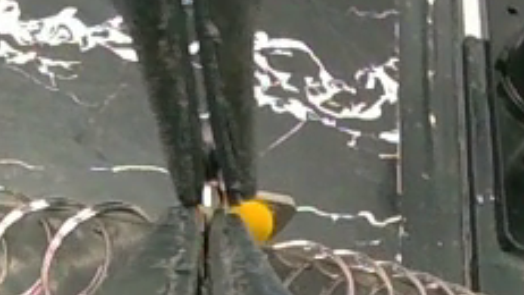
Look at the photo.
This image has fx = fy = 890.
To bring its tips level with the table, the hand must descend 23.4 cm.
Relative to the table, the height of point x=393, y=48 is 0.0 cm.
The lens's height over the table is 36.7 cm.
